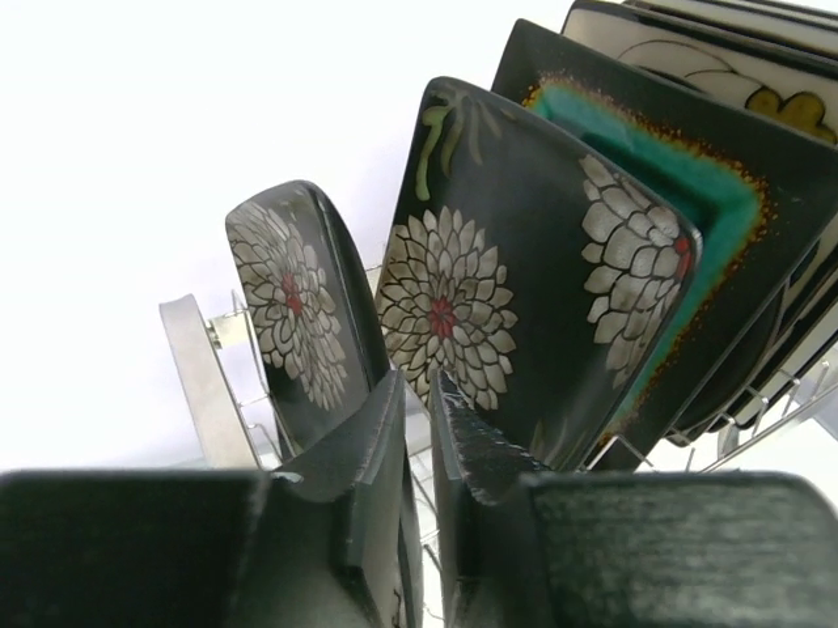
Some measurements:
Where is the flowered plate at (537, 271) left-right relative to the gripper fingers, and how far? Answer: Right by 6.2 cm.
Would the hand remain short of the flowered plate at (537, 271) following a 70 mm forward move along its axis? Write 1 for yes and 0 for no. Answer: 1
